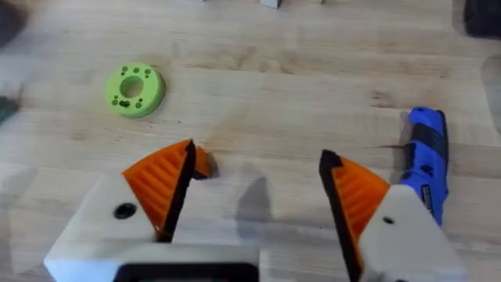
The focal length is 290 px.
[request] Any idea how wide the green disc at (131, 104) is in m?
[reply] Around 0.091 m across.
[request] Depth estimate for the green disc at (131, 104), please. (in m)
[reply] Depth: 0.433 m.
